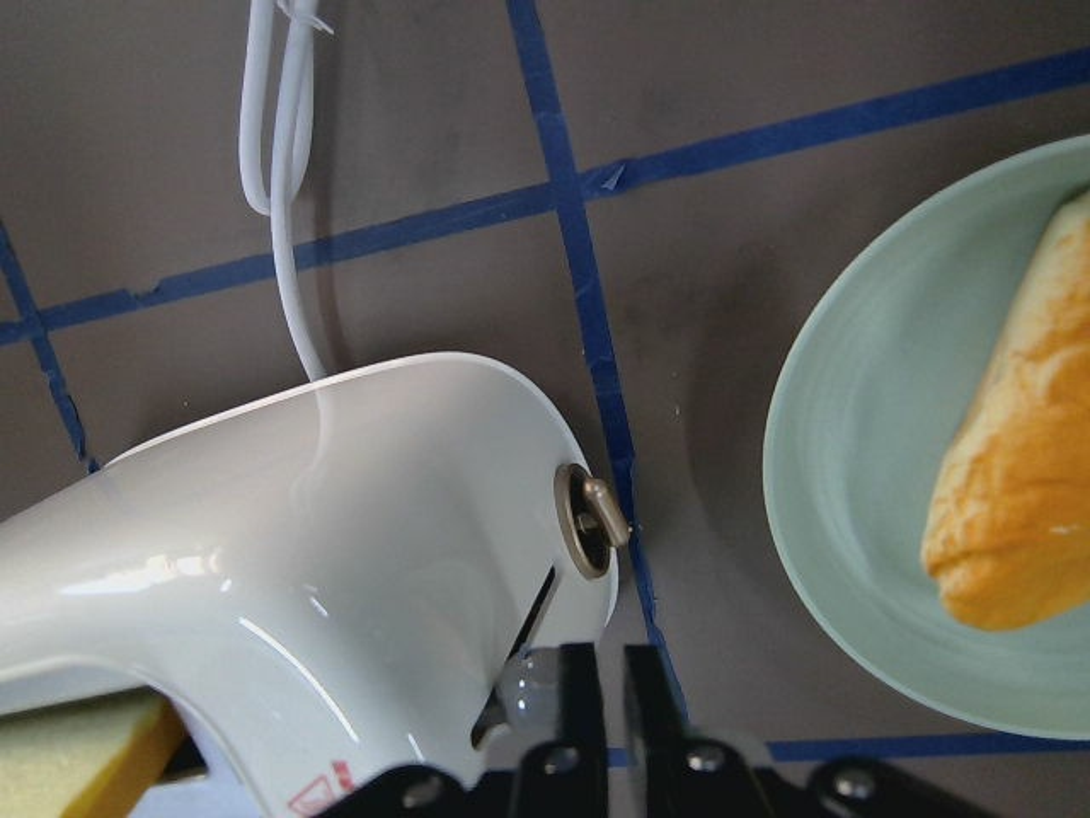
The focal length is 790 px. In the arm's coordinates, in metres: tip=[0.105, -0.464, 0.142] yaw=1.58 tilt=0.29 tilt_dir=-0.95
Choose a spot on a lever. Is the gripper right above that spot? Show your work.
Lever: pixel (527, 684)
Where the gripper would land: (674, 465)
Offset right in the picture: about -0.019 m
Offset up in the picture: about -0.005 m
Picture right, in the arm's axes = (cos(yaw), sin(yaw)) = (cos(1.58), sin(1.58)) = (-0.009, 1.000)
Picture up, in the arm's axes = (-sin(yaw), cos(yaw)) = (-1.000, -0.009)
Move = offset right * picture right + offset up * picture up = -0.019 * (-0.009, 1.000) + (-0.005) * (-1.000, -0.009) = (0.005, -0.019) m
Goal = tip + move = (0.105, -0.464) + (0.005, -0.019) = (0.110, -0.483) m
Distance to move = sqrt(0.005^2 + (-0.019)^2) = 0.01965 m
Lined up (within 0.02 m)? 0.01965 < 0.02, so yes
